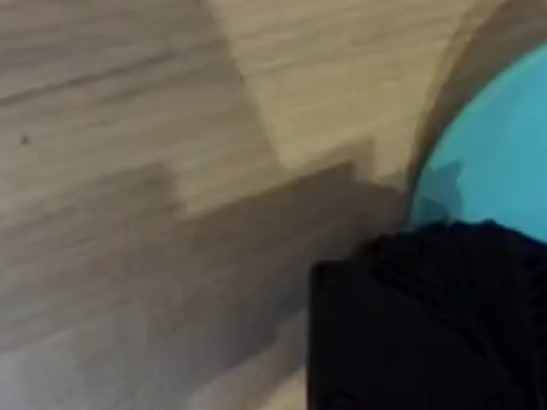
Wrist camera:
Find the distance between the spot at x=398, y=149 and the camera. 18.3 cm.
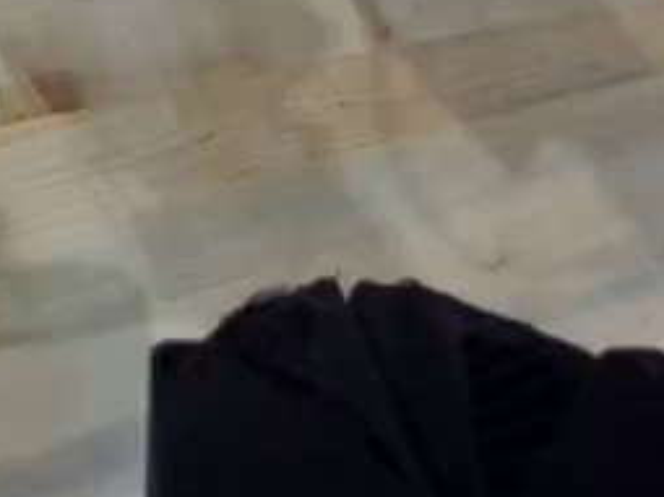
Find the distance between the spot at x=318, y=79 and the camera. 46.4 cm.
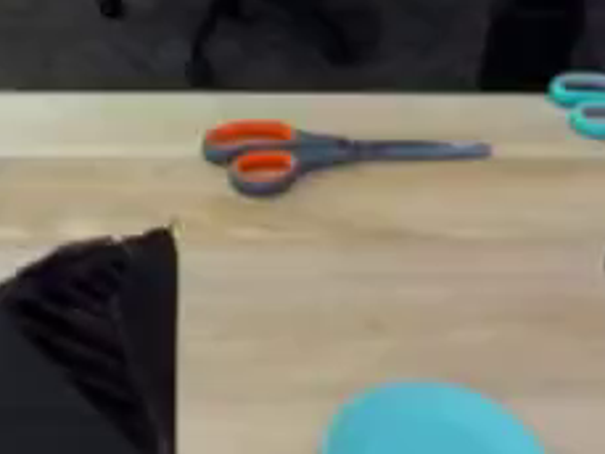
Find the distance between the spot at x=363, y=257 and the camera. 62.5 cm.
